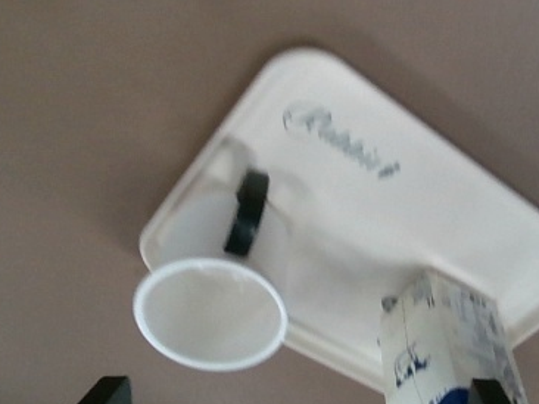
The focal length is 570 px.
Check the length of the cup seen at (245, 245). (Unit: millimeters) about 121 millimeters
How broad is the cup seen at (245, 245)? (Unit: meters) about 0.080 meters
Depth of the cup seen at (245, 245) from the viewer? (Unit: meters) about 0.342 meters
